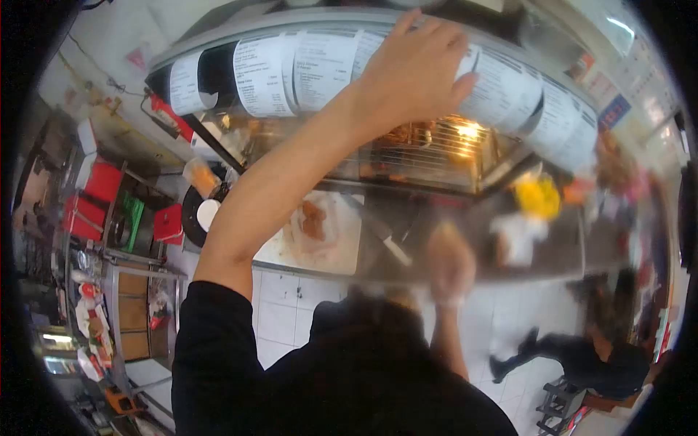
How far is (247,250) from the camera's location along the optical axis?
8.80 inches

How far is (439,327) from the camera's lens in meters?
0.354

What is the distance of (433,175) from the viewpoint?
0.704 meters

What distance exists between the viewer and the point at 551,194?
0.725 m

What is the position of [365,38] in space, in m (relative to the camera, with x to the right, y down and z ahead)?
(0.012, -0.220, 0.211)

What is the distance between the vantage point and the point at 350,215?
2.696ft

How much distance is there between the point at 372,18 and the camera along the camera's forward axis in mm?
201

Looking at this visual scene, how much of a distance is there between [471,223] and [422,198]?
210 mm

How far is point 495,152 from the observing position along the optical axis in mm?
586

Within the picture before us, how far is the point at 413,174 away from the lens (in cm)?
71.5

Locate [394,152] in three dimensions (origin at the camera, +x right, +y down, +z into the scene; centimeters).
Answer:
(12.7, -20.9, 70.7)

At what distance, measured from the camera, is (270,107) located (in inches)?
11.37

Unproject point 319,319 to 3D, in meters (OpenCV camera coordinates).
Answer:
(-0.112, 0.327, 0.655)
